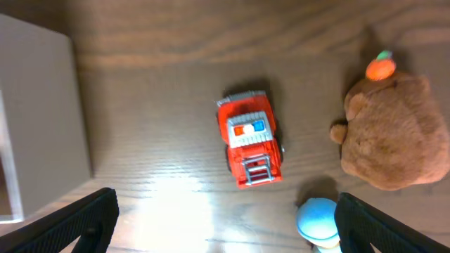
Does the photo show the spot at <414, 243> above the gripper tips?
No.
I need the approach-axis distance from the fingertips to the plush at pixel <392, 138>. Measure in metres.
0.104 metres.
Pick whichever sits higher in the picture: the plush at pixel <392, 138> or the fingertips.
The plush at pixel <392, 138>.
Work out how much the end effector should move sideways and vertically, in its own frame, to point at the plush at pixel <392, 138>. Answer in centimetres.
Right by 14.7 centimetres / down by 2.1 centimetres.
